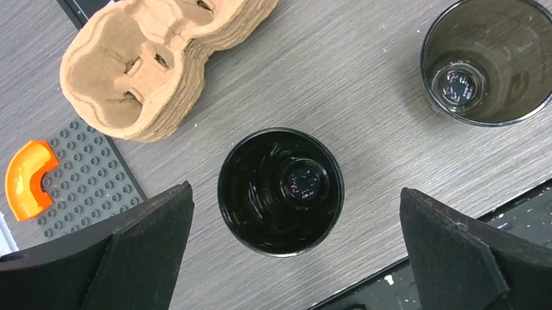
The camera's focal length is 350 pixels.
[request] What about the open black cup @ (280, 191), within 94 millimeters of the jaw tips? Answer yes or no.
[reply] No
